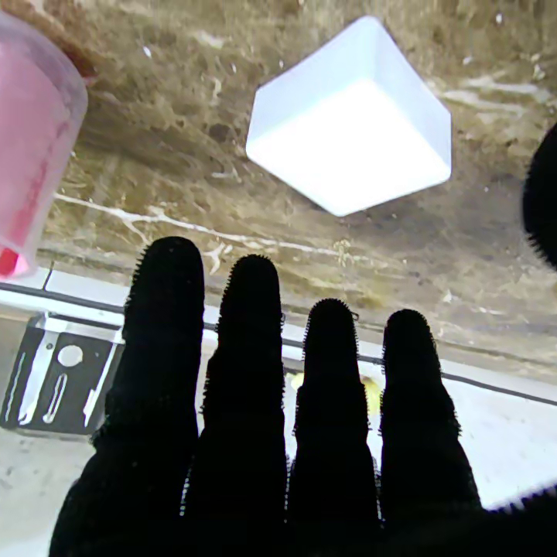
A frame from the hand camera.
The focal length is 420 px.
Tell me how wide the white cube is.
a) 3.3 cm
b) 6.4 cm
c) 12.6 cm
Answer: b
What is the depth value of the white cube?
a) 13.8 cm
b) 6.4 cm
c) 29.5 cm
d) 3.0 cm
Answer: a
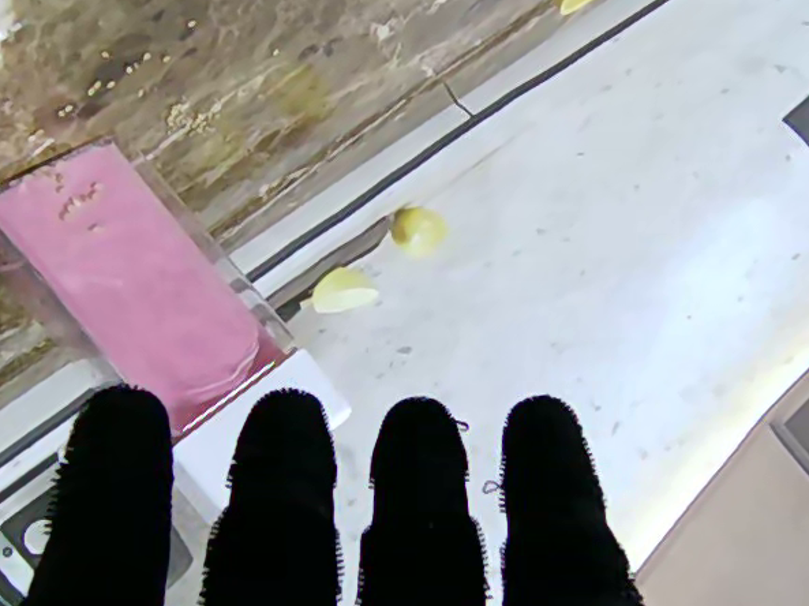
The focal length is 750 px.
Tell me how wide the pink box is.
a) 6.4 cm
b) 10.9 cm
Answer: a
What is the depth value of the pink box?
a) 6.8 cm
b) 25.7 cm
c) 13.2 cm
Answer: b
